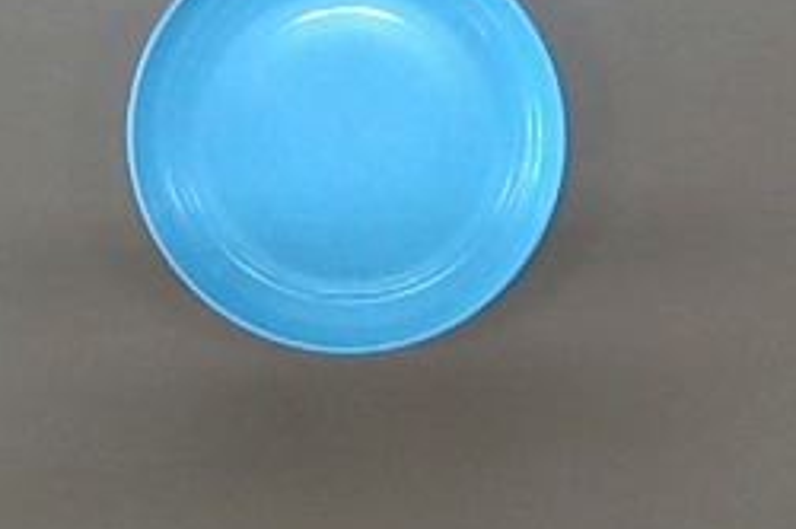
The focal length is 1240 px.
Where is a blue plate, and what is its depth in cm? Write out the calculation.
Location: (345, 103)
Endpoints: (128, 137), (565, 137)
Apparent span = 565 - 128 = 437 px
Real span ≈ 19.7 cm
Distance from the camera = focal length × real span / apparent span = 1240 × 19.7 / 437 = 55.9 cm
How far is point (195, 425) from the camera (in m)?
0.600
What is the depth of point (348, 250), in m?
0.583
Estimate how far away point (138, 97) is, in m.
0.552
